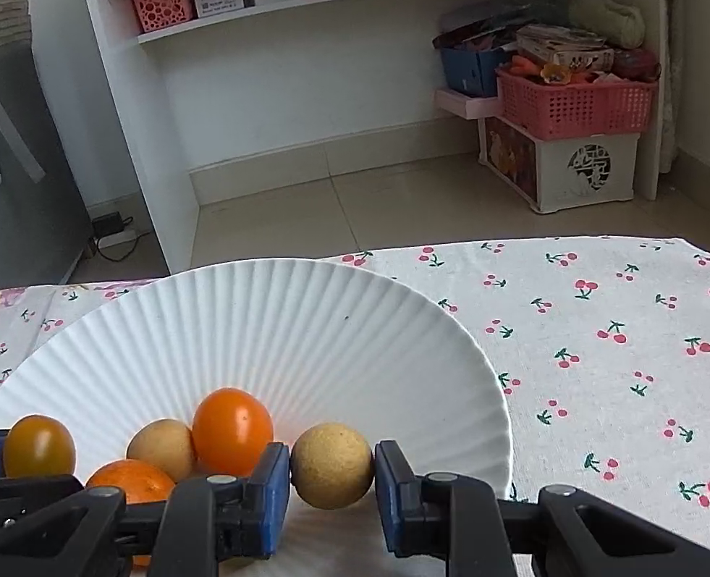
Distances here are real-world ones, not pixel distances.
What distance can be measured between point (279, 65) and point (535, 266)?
1.033m

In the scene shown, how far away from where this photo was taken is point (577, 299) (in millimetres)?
257

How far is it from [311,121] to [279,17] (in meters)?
0.267

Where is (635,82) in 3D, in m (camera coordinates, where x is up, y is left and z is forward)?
(0.393, -0.525, 0.858)

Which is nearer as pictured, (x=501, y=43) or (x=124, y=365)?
(x=124, y=365)

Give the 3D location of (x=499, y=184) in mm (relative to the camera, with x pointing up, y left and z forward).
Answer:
(231, -317, 1148)

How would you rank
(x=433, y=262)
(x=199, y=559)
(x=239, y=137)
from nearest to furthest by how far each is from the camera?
(x=199, y=559), (x=433, y=262), (x=239, y=137)

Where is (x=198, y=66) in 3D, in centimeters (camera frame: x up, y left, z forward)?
(50.4, 34.3, 110.3)

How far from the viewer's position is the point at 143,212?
46.28 inches

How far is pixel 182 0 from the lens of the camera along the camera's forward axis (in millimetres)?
887

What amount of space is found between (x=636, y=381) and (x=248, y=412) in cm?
16.1

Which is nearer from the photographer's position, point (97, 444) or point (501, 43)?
point (97, 444)

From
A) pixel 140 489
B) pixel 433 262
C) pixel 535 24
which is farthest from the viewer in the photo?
pixel 535 24

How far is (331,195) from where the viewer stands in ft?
3.975

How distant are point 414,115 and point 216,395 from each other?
1.189 meters

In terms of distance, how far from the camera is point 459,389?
0.576 ft

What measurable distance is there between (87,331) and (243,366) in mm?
80

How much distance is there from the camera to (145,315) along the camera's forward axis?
0.791 ft

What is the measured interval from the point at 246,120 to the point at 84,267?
49.8 cm

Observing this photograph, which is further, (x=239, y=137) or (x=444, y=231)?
(x=239, y=137)

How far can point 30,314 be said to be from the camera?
31.7 centimetres

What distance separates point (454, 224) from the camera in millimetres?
1029

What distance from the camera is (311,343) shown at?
224 mm
